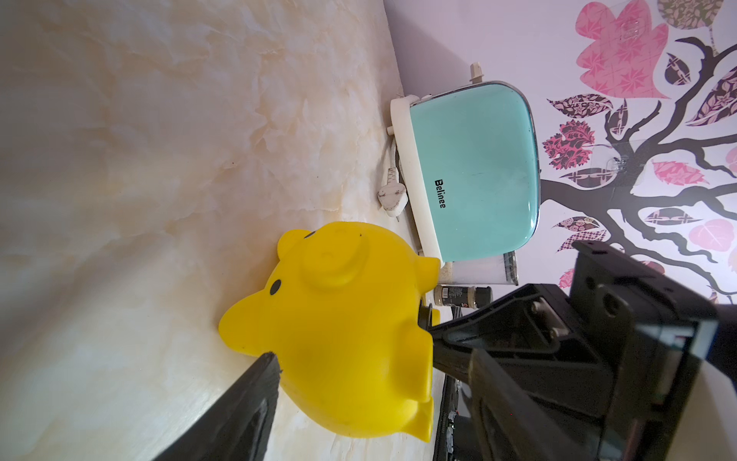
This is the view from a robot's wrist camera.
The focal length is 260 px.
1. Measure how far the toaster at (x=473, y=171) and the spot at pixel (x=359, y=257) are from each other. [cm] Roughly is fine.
31 cm
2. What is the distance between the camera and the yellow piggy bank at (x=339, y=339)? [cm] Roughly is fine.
12 cm
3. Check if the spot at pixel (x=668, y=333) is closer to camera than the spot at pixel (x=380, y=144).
Yes
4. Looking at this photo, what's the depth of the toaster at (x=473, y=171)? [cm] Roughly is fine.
38 cm
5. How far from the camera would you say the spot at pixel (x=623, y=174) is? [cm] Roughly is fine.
50 cm
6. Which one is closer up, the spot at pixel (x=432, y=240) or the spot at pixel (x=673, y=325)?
The spot at pixel (x=673, y=325)
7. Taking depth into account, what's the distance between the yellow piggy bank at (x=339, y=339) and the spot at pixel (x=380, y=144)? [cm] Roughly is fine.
29 cm
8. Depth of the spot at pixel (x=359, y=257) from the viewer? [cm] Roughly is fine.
13 cm
